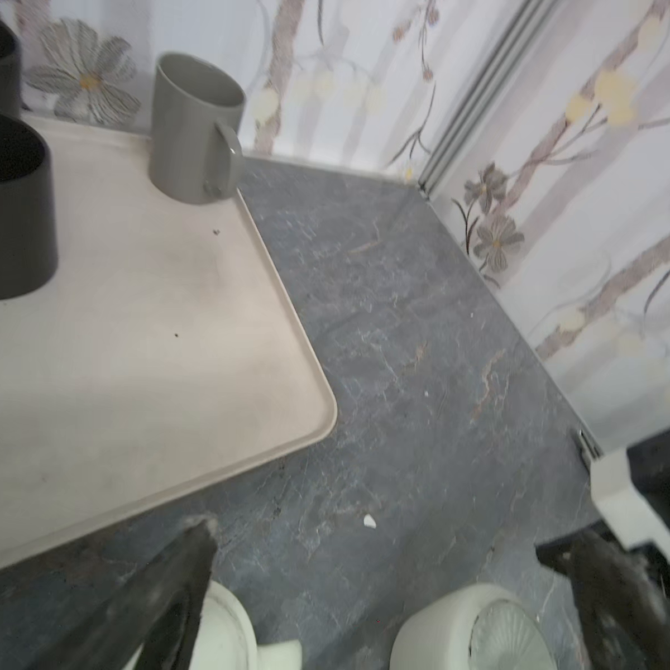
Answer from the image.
Pushing the satin grey mug from its right side in the image, would it travel toward the middle or the edge of the photo?
The edge.

If the robot turns its camera a little to the left, does the satin grey mug move toward the middle of the view?
Yes.

